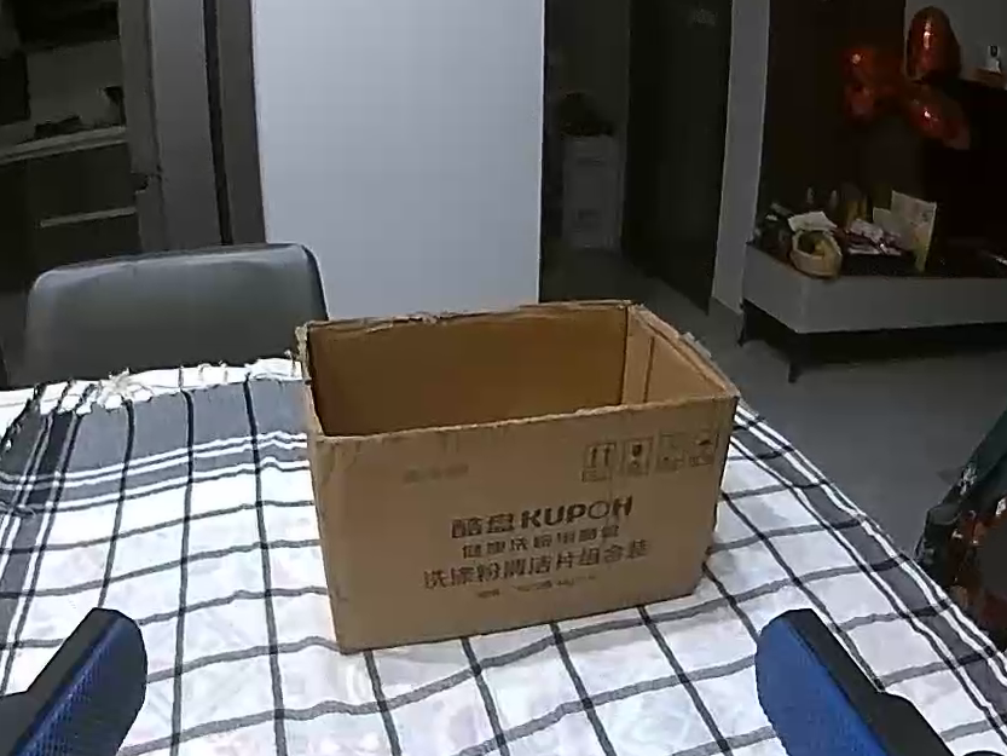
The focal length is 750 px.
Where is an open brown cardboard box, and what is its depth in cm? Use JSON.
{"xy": [521, 478], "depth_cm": 37.8}
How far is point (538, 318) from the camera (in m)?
0.497
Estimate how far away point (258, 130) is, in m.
1.375
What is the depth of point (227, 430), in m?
0.661
